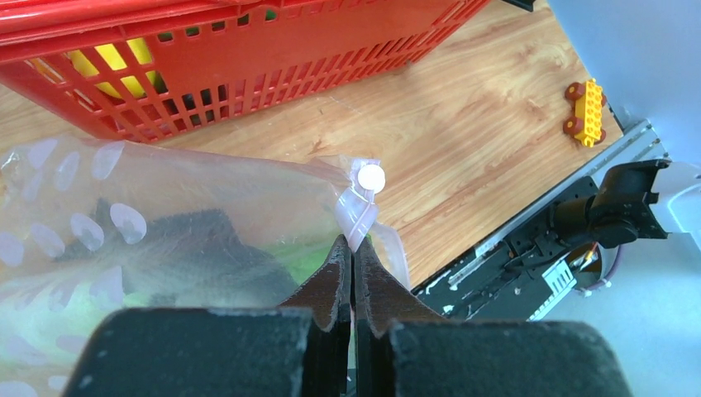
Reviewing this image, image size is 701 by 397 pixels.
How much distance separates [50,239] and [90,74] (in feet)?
0.498

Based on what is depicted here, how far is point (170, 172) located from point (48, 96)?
0.082 m

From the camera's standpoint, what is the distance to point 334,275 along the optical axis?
0.101 m

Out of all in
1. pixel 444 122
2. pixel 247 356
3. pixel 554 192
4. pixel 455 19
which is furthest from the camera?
pixel 554 192

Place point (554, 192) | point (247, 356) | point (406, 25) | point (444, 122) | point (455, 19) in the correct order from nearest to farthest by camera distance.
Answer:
point (247, 356) < point (406, 25) < point (455, 19) < point (444, 122) < point (554, 192)

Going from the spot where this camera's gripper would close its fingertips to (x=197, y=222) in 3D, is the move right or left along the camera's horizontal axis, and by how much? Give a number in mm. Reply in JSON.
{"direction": "left", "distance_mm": 114}

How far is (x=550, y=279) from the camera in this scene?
49.5 centimetres

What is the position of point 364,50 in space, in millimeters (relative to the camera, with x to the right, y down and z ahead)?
(8, -148, 348)

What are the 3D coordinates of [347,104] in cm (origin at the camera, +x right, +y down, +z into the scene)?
(-1.2, -12.2, 44.6)

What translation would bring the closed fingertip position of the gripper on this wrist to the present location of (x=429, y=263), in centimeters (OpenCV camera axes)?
(9.1, 5.8, 29.1)

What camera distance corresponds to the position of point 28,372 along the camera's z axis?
26.1 centimetres

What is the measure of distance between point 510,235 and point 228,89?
0.394 metres

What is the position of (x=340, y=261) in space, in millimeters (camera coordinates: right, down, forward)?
(-5, 19, 112)

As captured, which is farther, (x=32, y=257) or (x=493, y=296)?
(x=493, y=296)

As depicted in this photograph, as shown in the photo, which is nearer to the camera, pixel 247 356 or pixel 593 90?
pixel 247 356

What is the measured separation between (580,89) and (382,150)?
0.364 meters

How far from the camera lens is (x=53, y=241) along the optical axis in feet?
0.909

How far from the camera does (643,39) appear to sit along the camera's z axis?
0.582m

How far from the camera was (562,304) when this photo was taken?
1.620ft

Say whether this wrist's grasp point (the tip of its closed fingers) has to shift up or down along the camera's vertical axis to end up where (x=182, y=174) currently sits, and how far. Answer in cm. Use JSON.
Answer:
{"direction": "up", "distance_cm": 3.8}

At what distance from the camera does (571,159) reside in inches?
21.92

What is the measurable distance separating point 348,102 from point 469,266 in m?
0.259

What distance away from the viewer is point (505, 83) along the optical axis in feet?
1.777

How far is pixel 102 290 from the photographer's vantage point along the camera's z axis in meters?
0.262

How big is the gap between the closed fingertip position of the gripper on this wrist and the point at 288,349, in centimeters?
11.7

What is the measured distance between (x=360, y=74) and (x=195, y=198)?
0.254 m

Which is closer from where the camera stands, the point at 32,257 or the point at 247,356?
the point at 247,356
